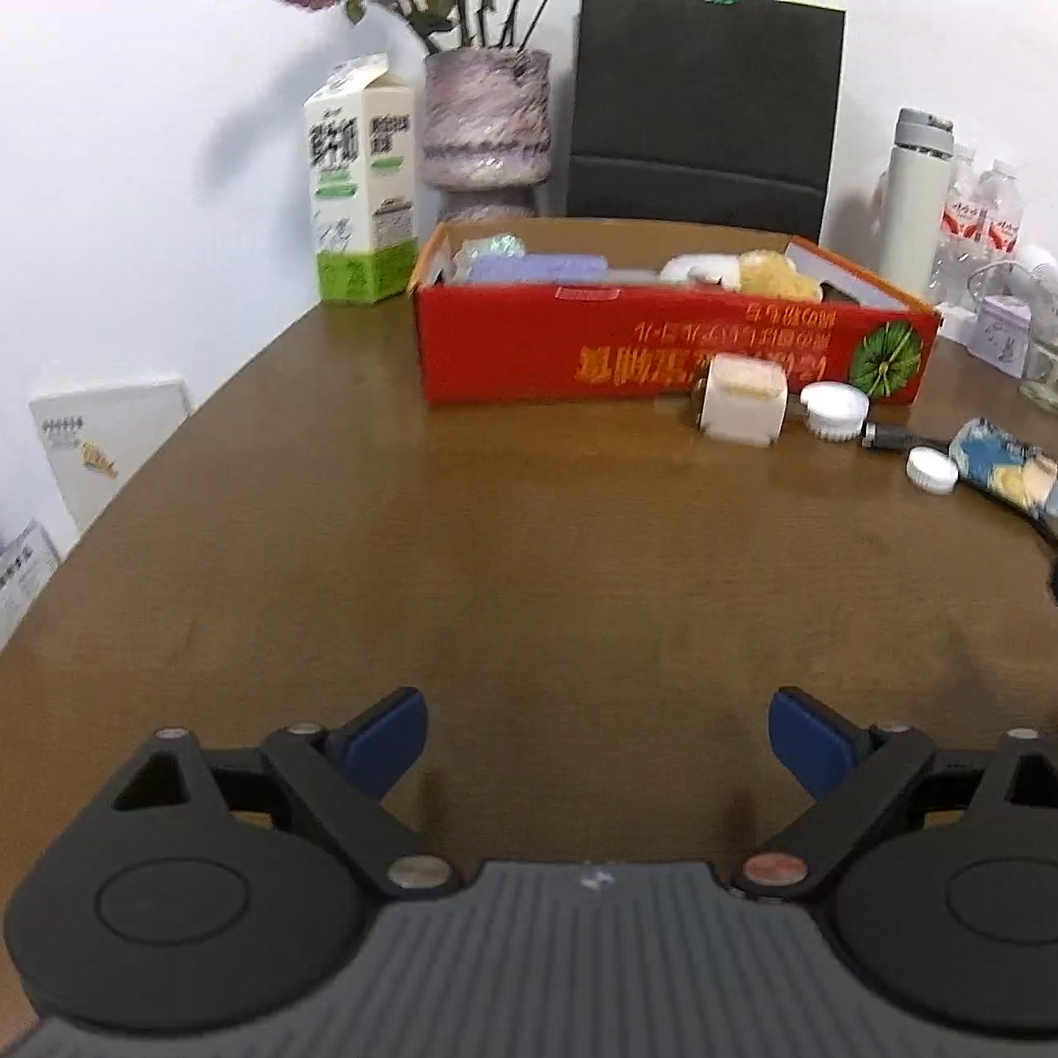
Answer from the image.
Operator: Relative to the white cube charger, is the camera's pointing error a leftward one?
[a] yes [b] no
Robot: [a]
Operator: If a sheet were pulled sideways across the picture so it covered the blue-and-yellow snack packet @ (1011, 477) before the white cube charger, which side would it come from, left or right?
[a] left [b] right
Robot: [b]
